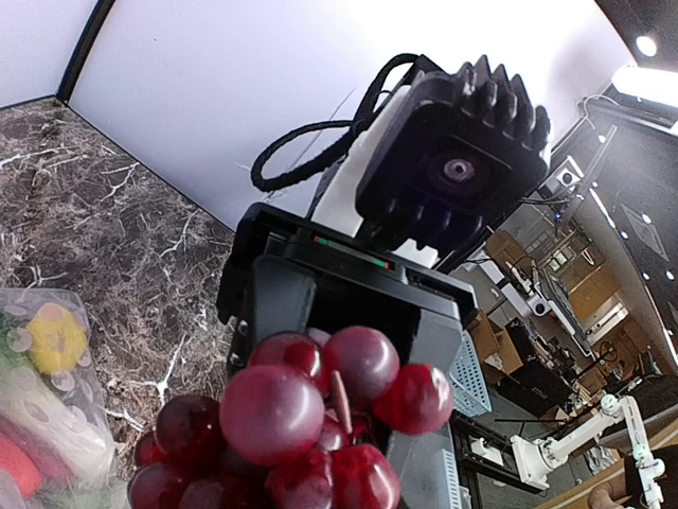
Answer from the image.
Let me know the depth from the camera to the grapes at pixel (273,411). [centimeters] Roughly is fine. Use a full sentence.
The camera is separated from the grapes at pixel (273,411) by 6 cm.
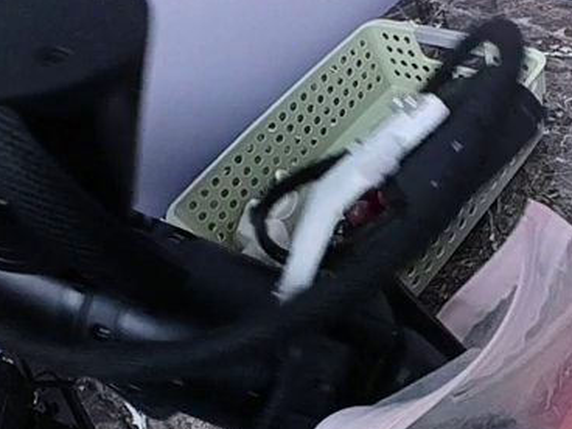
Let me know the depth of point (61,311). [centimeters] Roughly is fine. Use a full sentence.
The camera is separated from point (61,311) by 13 cm.
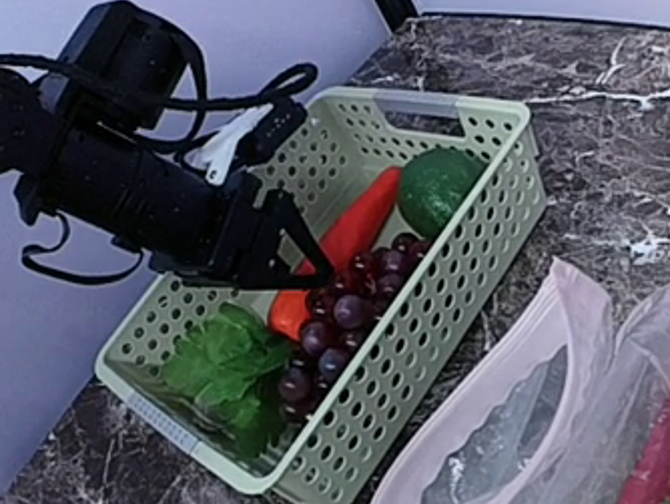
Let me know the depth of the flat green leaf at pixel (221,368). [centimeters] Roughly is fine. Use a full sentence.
The camera is separated from the flat green leaf at pixel (221,368) by 43 cm.
